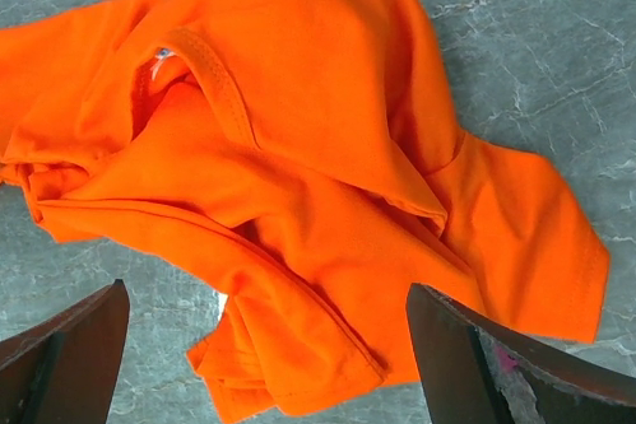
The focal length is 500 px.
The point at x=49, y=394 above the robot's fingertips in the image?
No.

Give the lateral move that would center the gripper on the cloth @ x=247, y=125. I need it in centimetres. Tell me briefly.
Approximately 0.9 cm left.

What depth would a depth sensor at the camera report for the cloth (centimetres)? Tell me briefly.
It's about 22.5 cm away.

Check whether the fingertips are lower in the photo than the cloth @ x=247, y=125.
Yes.

